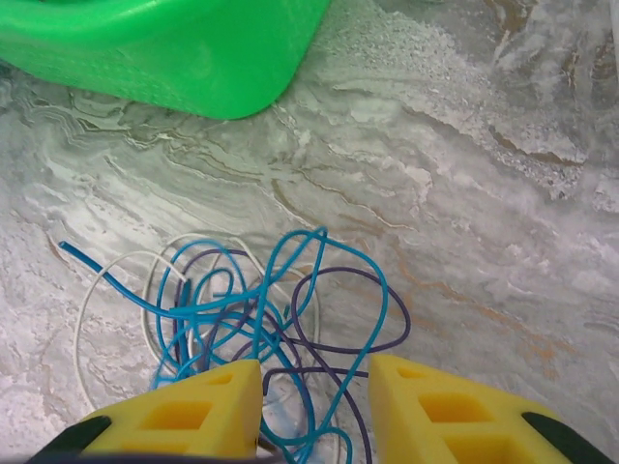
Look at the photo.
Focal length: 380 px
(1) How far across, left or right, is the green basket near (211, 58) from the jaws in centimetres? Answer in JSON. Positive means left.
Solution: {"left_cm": 4.0}
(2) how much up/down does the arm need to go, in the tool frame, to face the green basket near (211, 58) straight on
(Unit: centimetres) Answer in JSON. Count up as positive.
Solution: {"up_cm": 7.1}
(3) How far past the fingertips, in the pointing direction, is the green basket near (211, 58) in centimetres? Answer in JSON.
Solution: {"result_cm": 9.3}
